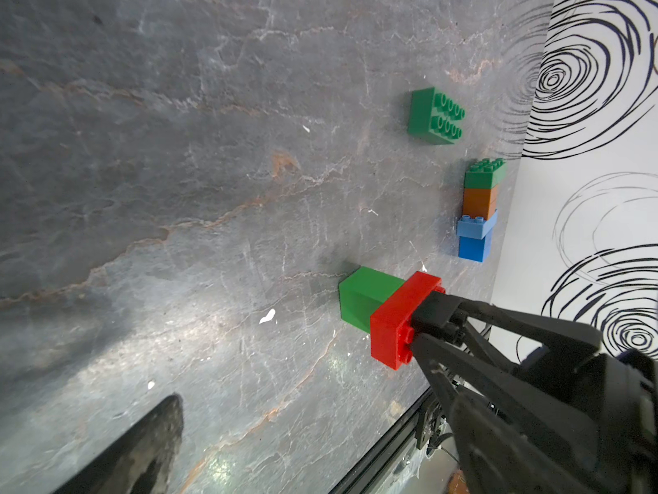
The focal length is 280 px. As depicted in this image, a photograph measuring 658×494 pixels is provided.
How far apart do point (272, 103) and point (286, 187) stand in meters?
0.040

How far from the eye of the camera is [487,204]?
14.34 inches

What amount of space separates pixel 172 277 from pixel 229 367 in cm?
6.0

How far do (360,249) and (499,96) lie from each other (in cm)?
35.9

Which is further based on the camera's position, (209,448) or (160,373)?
(209,448)

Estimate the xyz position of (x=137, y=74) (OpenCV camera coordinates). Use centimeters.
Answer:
(-6.9, -5.8, 9.6)

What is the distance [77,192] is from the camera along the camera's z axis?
89 mm

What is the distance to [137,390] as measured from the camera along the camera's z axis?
115 millimetres

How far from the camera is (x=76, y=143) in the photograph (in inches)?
3.43

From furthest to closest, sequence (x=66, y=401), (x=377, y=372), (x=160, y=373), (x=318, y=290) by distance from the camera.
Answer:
(x=377, y=372)
(x=318, y=290)
(x=160, y=373)
(x=66, y=401)

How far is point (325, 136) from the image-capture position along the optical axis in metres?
0.171

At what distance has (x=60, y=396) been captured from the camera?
9.5 cm

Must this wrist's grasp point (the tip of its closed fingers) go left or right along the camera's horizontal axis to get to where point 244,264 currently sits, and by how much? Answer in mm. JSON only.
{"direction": "left", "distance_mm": 40}

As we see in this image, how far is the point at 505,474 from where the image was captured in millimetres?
72

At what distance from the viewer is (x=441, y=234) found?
0.346 metres

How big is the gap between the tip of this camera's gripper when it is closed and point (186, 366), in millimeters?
73

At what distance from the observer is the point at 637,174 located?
542mm

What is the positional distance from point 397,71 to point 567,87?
60.5 cm

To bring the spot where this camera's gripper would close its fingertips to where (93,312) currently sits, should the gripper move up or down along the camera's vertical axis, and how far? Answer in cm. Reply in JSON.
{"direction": "up", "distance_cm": 2.9}

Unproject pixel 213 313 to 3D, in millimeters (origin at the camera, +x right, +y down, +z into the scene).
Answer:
(-58, 31, 135)

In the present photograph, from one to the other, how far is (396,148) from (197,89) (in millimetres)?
166

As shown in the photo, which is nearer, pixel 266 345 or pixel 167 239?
pixel 167 239

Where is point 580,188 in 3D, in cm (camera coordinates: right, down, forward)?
(51.0, -11.1, 59.1)

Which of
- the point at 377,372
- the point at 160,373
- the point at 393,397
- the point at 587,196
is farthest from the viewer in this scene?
the point at 587,196

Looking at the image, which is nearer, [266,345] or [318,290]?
[266,345]

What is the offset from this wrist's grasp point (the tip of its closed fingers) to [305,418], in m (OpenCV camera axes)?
(-0.013, 0.071, 0.114)
